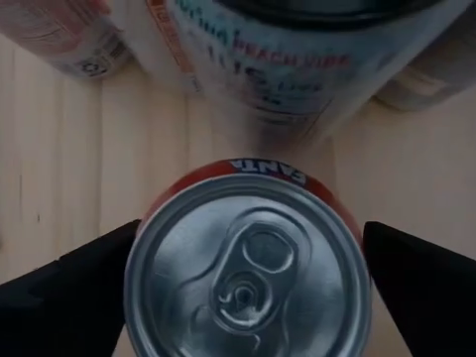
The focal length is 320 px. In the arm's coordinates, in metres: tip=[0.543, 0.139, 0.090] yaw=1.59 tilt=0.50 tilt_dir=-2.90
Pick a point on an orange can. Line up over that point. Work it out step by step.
Orange can: pixel (248, 273)
Spot straight below the gripper: (259, 237)
Error right in the picture ≈ -0.002 m
Error up in the picture ≈ -0.009 m
Picture right, in the arm's axes = (cos(yaw), sin(yaw)) = (cos(1.59), sin(1.59)) = (-0.019, 1.000)
Picture up, in the arm's axes = (-sin(yaw), cos(yaw)) = (-1.000, -0.019)
Move = error right · picture right + error up · picture up = -0.002 · (-0.019, 1.000) + (-0.009) · (-1.000, -0.019) = (0.009, -0.002) m
Target = tip + move = (0.543, 0.139) + (0.009, -0.002) = (0.552, 0.137) m
Distance to move = √(0.009² + (-0.002)²) = 0.009 m
Already lined up (within 0.02 m)? 0.009 < 0.02, so yes
